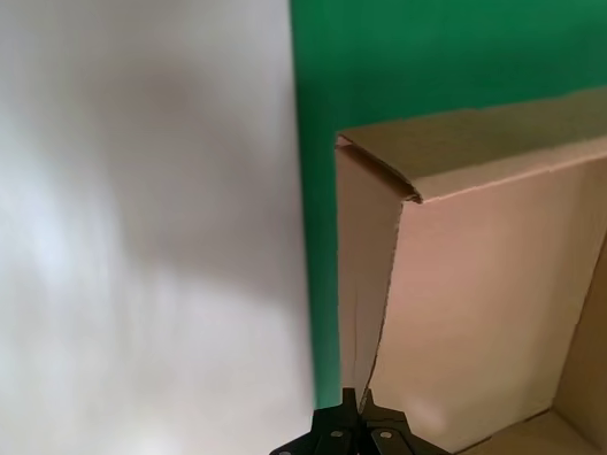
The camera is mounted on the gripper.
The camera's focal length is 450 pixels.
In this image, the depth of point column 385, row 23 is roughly 247 mm.
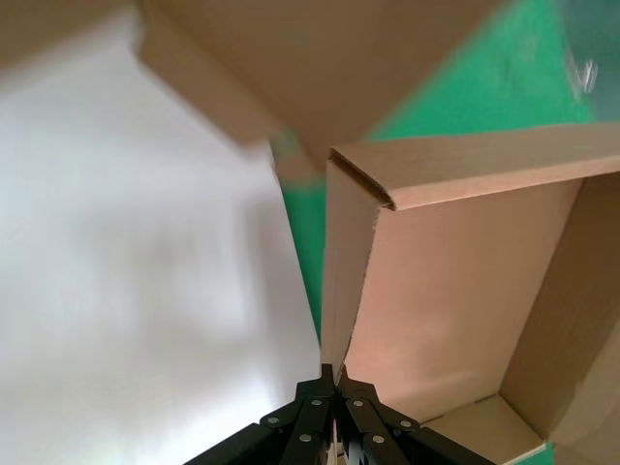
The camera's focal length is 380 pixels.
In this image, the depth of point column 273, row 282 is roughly 341 mm.
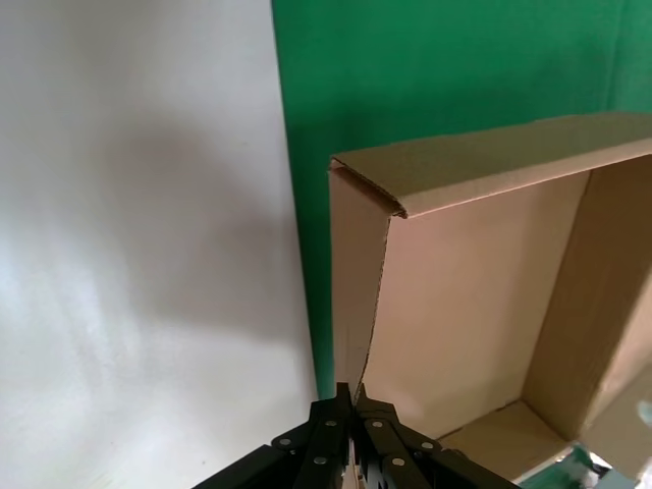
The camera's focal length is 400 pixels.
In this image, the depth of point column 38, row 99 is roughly 157 mm.
